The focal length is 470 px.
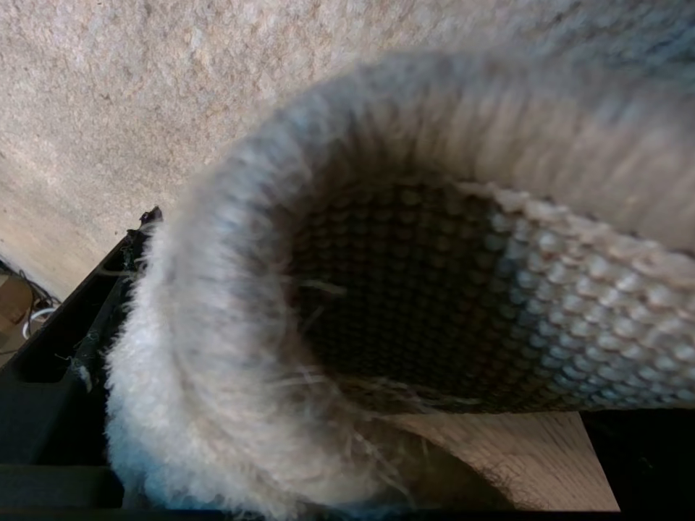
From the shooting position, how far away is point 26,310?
133.7cm

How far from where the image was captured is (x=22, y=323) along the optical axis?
4.430 feet

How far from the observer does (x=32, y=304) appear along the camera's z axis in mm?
1312

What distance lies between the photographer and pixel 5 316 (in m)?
1.287
